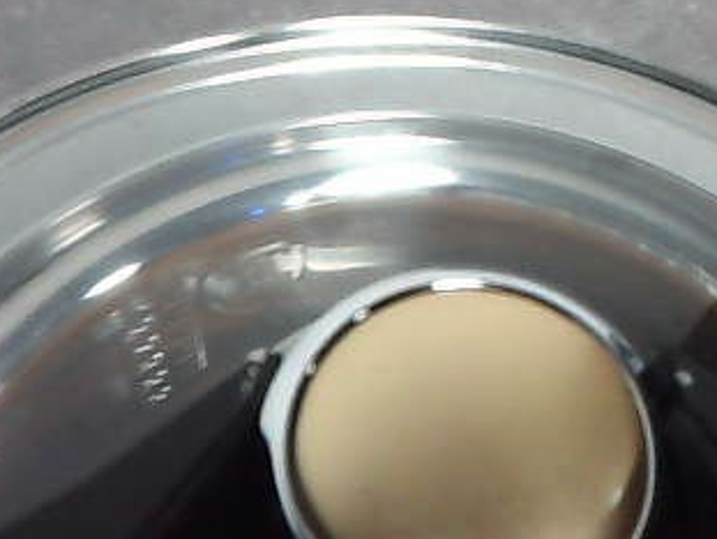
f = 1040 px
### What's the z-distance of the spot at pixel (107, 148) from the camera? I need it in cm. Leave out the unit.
18.5

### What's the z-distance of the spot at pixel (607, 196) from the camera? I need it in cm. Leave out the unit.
18.3

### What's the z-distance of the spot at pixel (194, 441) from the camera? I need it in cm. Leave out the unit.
10.8

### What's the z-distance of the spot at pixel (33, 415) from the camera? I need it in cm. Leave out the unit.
17.0

